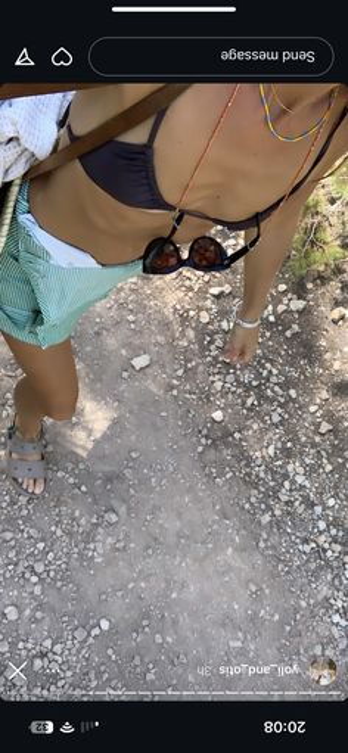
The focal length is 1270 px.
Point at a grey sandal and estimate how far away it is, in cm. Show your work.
Position in the image: (22, 463)
Endpoints: (15, 417), (31, 495)
Span in pixels = √((31 − 15)² + (495 − 417)²) = 80 px
True span ≈ 20.0 cm
Distance from the camera = focal length × true span / span in pixels = 1270 × 20.0 / 80 = 317.5 cm
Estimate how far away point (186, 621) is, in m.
3.117
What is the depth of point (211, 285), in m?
3.577
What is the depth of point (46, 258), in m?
2.330
